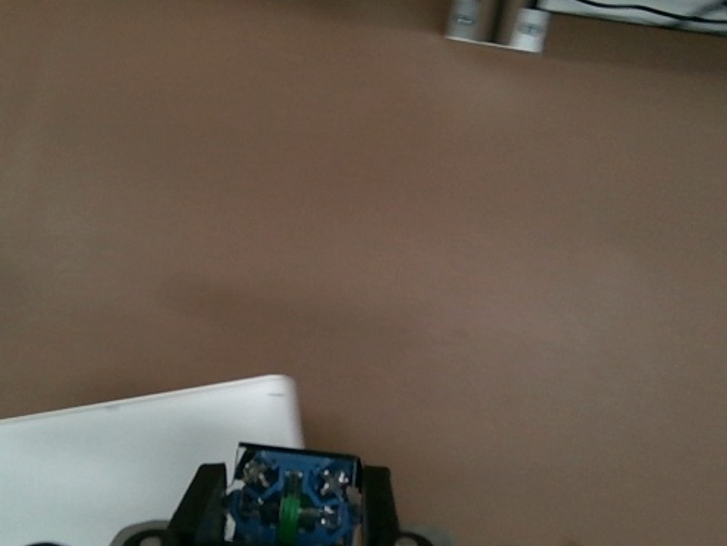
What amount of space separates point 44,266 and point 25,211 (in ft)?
0.204

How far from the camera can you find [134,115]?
0.559m

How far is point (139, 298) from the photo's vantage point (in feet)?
1.719

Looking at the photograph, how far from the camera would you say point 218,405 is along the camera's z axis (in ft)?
0.947

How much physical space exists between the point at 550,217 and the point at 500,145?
0.078 m

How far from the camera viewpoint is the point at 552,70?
52.5 cm

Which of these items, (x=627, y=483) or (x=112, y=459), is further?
(x=627, y=483)

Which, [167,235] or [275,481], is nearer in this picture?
[275,481]

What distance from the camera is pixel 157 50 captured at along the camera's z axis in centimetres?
56.9

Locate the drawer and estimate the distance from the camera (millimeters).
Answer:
[50, 480], 293 millimeters

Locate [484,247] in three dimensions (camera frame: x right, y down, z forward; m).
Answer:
(0.104, -0.022, 0.502)

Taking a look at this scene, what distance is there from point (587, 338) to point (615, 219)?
105 millimetres

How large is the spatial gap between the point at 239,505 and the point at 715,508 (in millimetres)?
445

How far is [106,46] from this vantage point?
577 millimetres

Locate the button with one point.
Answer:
(291, 517)

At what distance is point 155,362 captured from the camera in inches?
20.14

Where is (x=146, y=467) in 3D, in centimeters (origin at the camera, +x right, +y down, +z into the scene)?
(-11.4, 10.2, 29.0)

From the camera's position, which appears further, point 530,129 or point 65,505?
point 530,129

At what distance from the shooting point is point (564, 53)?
527 millimetres
